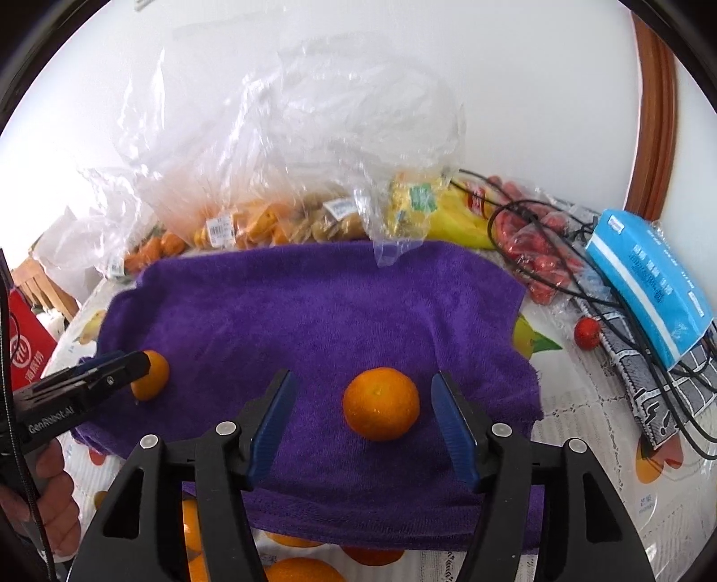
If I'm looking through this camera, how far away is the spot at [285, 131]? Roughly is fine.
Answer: 197 millimeters
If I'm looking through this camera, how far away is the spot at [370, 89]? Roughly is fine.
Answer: 158 millimeters
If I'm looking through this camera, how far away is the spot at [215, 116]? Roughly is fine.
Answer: 167 millimeters
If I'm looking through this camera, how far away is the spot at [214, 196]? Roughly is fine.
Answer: 263 millimeters
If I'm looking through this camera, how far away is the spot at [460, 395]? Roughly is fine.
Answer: 91 millimeters
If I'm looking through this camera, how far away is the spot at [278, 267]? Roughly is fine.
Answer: 247 millimeters
